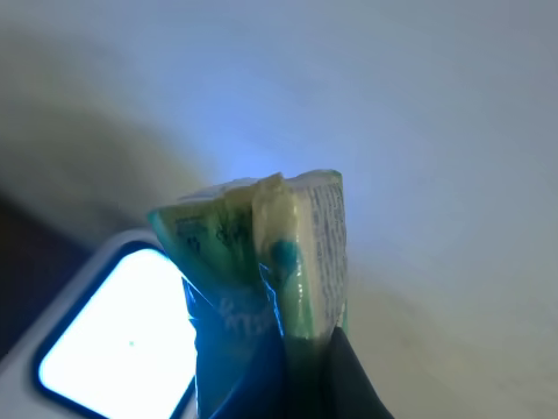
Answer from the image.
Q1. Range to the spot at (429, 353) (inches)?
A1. About 11.7 inches from the camera.

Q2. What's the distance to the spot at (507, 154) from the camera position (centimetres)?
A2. I'd say 19.4 centimetres.

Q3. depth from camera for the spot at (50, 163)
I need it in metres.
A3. Roughly 0.282 metres from the viewpoint.

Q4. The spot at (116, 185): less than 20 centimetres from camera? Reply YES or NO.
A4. NO.

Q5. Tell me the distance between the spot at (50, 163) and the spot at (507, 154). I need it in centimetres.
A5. Roughly 30.1 centimetres.

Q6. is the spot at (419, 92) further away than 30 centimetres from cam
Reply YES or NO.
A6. NO.

